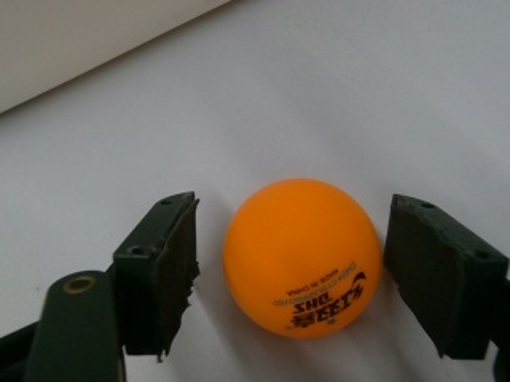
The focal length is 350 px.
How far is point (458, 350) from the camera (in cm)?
6.9
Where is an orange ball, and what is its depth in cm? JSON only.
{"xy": [302, 258], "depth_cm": 7.3}
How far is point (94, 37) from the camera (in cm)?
13.0
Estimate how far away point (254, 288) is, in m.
0.077
